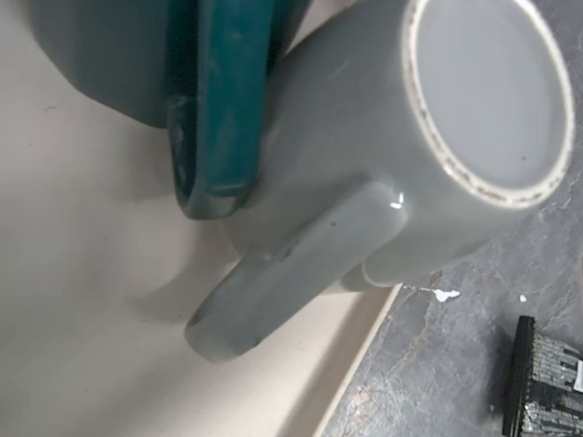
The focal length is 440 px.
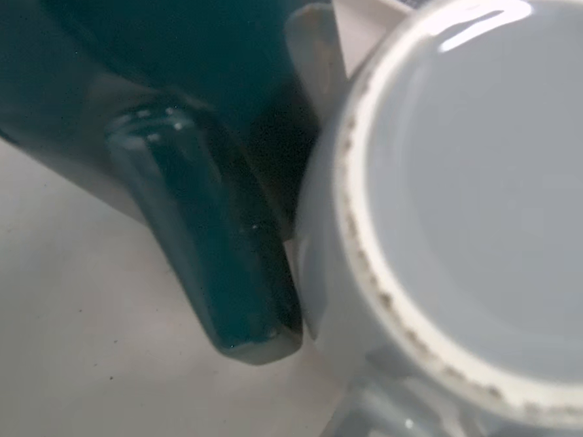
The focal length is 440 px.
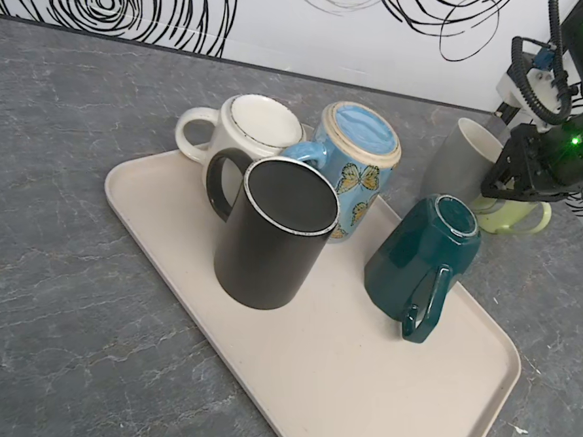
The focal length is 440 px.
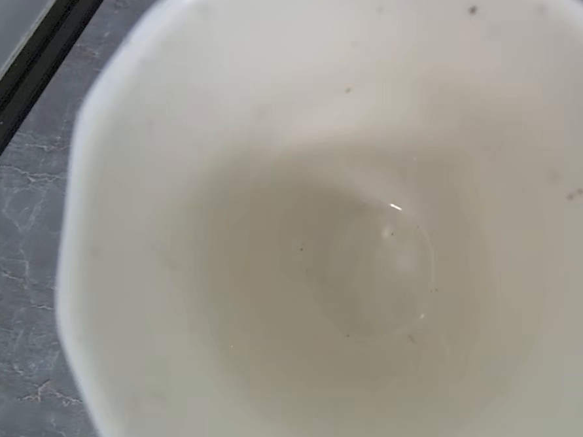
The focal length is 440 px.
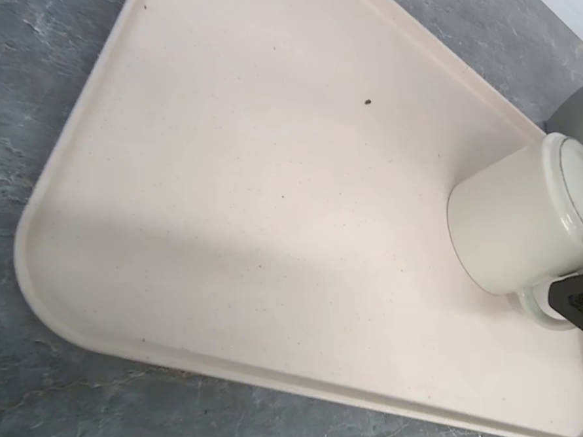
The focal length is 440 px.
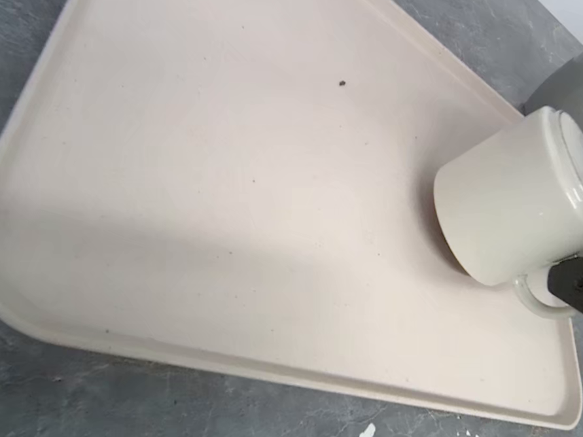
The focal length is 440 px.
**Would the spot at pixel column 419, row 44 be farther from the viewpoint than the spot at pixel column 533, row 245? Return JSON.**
{"estimate": true}

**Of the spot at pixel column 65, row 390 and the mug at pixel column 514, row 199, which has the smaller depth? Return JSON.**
{"estimate": "spot at pixel column 65, row 390"}

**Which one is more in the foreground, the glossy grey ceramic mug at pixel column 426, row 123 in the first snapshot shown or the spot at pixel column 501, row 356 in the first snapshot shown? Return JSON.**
{"estimate": "glossy grey ceramic mug at pixel column 426, row 123 in the first snapshot shown"}

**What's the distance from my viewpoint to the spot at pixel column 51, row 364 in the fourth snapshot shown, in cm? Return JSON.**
{"estimate_cm": 26.5}

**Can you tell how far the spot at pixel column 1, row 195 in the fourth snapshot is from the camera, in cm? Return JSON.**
{"estimate_cm": 29.5}

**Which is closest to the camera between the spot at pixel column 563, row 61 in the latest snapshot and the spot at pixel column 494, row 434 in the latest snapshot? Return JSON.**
{"estimate": "spot at pixel column 494, row 434 in the latest snapshot"}

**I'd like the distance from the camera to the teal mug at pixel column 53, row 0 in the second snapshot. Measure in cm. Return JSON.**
{"estimate_cm": 5.9}

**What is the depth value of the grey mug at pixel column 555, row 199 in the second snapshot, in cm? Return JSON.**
{"estimate_cm": 5.0}

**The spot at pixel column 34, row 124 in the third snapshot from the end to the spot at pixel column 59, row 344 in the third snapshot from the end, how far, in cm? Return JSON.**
{"estimate_cm": 12.9}

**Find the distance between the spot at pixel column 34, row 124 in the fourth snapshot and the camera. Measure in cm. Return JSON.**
{"estimate_cm": 30.7}

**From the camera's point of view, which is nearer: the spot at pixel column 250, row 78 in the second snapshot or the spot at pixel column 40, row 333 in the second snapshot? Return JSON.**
{"estimate": "spot at pixel column 250, row 78 in the second snapshot"}

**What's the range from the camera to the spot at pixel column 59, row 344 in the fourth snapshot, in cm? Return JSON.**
{"estimate_cm": 26.8}

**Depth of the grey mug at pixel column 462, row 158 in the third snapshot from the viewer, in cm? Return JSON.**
{"estimate_cm": 49.7}

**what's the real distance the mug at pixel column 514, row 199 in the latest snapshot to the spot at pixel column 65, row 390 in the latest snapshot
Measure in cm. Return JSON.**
{"estimate_cm": 21.8}

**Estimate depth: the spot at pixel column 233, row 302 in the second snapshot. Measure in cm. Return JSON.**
{"estimate_cm": 8.9}

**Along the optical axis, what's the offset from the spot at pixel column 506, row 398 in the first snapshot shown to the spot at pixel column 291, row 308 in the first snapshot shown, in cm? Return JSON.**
{"estimate_cm": -8.6}

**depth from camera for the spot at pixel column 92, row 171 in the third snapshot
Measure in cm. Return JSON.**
{"estimate_cm": 43.0}

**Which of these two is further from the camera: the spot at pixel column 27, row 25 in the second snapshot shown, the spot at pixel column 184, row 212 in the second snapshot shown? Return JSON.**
{"estimate": "spot at pixel column 184, row 212 in the second snapshot shown"}

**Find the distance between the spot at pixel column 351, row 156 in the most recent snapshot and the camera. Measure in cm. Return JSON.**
{"estimate_cm": 26.8}

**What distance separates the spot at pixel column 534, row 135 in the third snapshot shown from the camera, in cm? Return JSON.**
{"estimate_cm": 40.3}

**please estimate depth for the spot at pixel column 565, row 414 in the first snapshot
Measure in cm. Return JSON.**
{"estimate_cm": 20.1}

